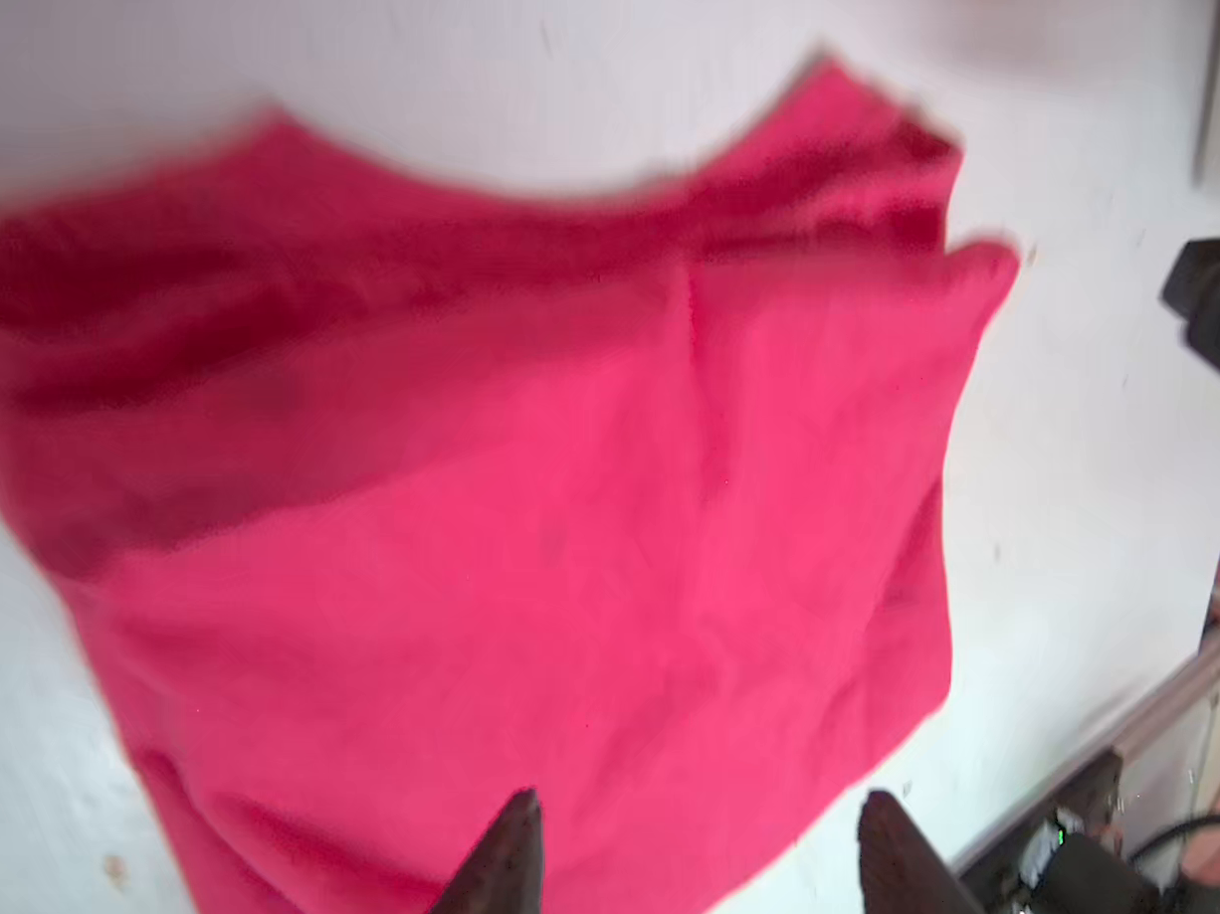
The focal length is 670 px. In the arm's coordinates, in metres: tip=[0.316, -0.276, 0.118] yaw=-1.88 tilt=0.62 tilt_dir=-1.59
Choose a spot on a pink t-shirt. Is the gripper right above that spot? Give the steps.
Pink t-shirt: pixel (515, 508)
Going straight down, the gripper lands at: (496, 595)
Error right in the image ≈ 0.005 m
Error up in the image ≈ 0.020 m
Image right, in the arm's axes = (cos(yaw), sin(yaw)) = (cos(-1.88), sin(-1.88)) = (-0.304, -0.953)
Image up, in the arm's axes = (-sin(yaw), cos(yaw)) = (0.953, -0.304)
Move = error right × image right + error up × image up = 0.005 × (-0.304, -0.953) + 0.020 × (0.953, -0.304) = (0.018, -0.011) m
Goal = tip + move = (0.316, -0.276) + (0.018, -0.011) = (0.334, -0.287) m
Distance to move = √(0.018² + (-0.011)²) = 0.021 m
Lined up (within 0.02 m)? 0.021 ≥ 0.02, so no
